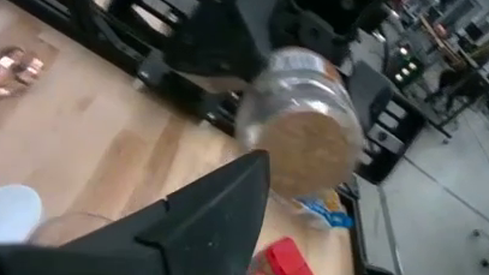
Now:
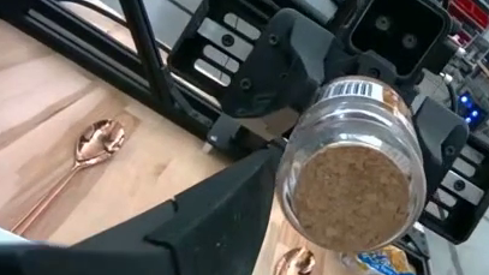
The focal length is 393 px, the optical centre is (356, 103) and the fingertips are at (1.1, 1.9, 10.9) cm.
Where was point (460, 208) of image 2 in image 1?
[381, 155]
